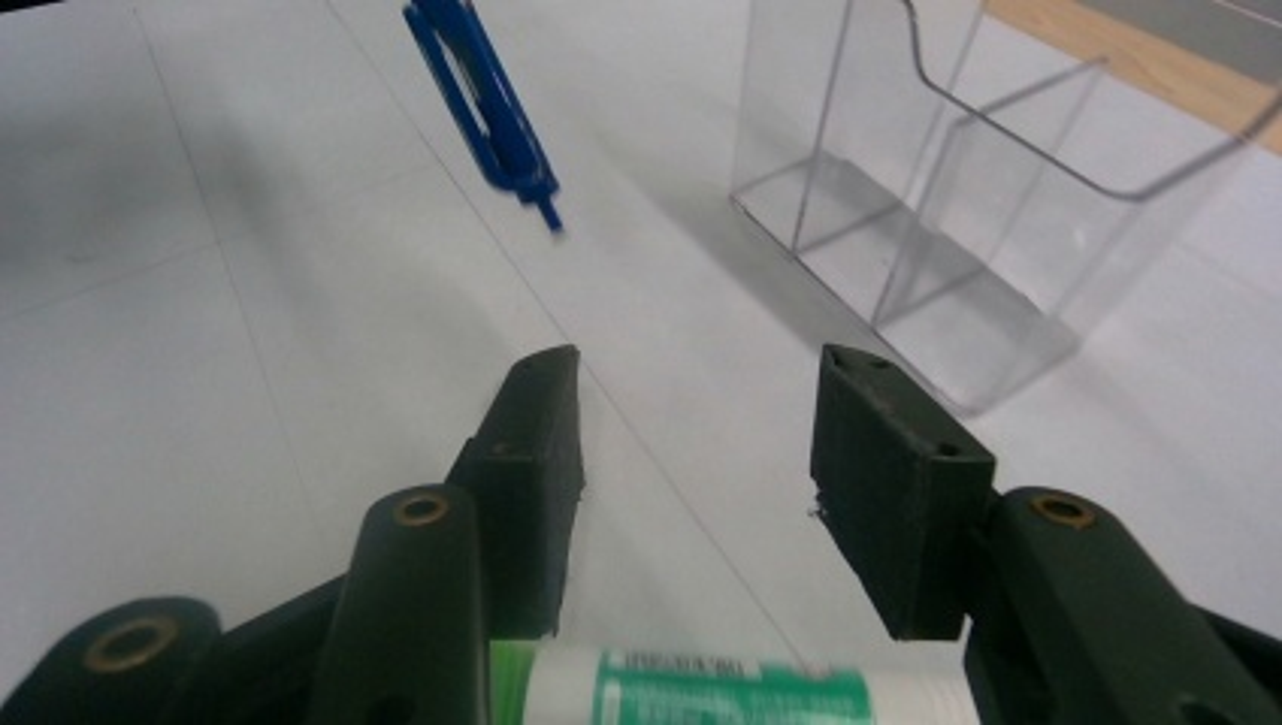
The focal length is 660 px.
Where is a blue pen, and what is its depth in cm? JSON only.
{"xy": [497, 134], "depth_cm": 14.2}
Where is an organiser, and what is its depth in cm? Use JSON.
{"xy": [972, 179], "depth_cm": 15.9}
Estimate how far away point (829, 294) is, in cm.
23.4
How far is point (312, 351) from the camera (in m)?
0.221
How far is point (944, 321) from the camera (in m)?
0.190
